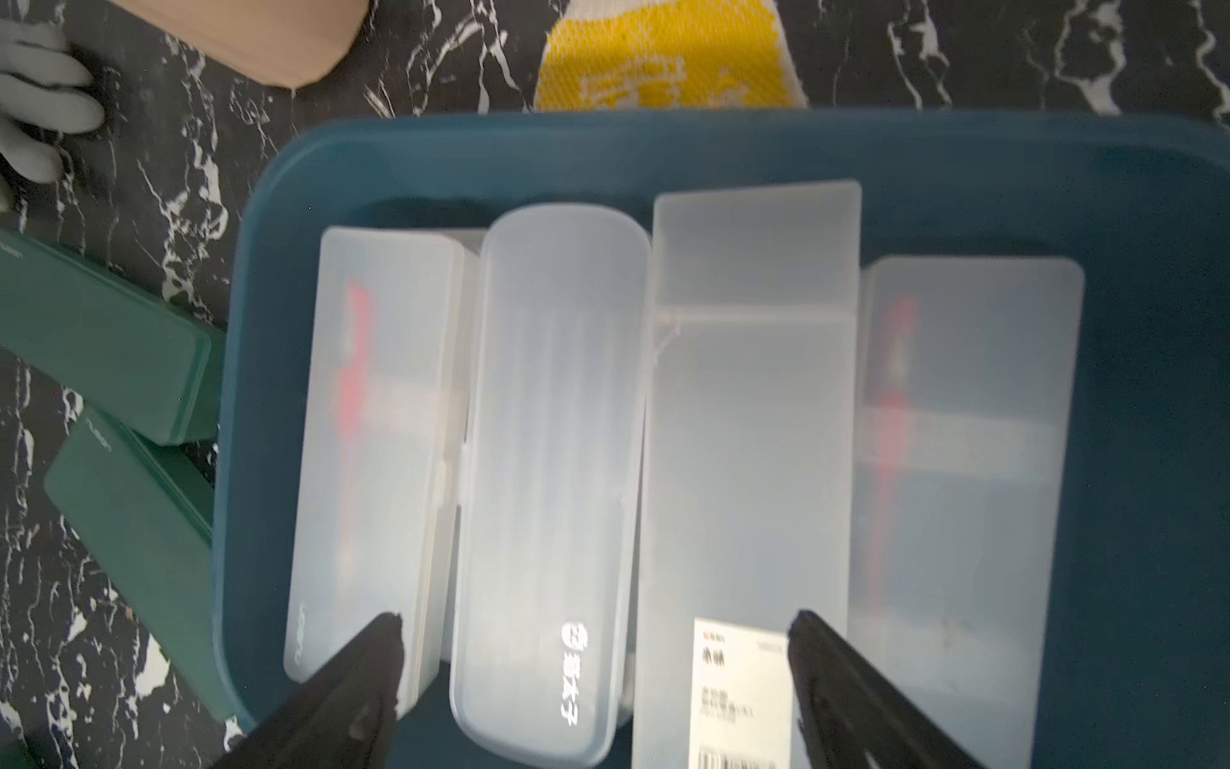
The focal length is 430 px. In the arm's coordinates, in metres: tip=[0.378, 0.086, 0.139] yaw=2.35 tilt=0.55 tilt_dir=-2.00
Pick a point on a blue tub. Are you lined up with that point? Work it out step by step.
Blue tub: at (1018, 169)
Going straight down, the gripper lands at: (640, 538)
Offset right in the picture ≈ 0.121 m
Offset up in the picture ≈ 0.117 m
Picture right, in the arm's axes = (cos(yaw), sin(yaw)) = (cos(2.35), sin(2.35)) = (-0.703, 0.711)
Picture up, in the arm's axes = (-sin(yaw), cos(yaw)) = (-0.711, -0.703)
Move = offset right · picture right + offset up · picture up = 0.121 · (-0.703, 0.711) + 0.117 · (-0.711, -0.703) = (-0.168, 0.004) m
New position = tip + move = (0.378, 0.086) + (-0.168, 0.004) = (0.210, 0.090) m
Distance to move = √((-0.168)² + 0.004²) = 0.168 m
Lined up (within 0.02 m)? 0.168 ≥ 0.02, so no
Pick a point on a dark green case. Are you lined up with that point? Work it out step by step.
Dark green case: at (125, 348)
Going straight down, the gripper lands at: (640, 538)
Offset right in the picture ≈ -0.317 m
Offset up in the picture ≈ 0.080 m
Picture right, in the arm's axes = (cos(yaw), sin(yaw)) = (cos(2.35), sin(2.35)) = (-0.703, 0.711)
Picture up, in the arm's axes = (-sin(yaw), cos(yaw)) = (-0.711, -0.703)
Move = offset right · picture right + offset up · picture up = -0.317 · (-0.703, 0.711) + 0.080 · (-0.711, -0.703) = (0.166, -0.282) m
New position = tip + move = (0.378, 0.086) + (0.166, -0.282) = (0.544, -0.196) m
Distance to move = √(0.166² + (-0.282)²) = 0.327 m
Lined up (within 0.02 m)? 0.327 ≥ 0.02, so no
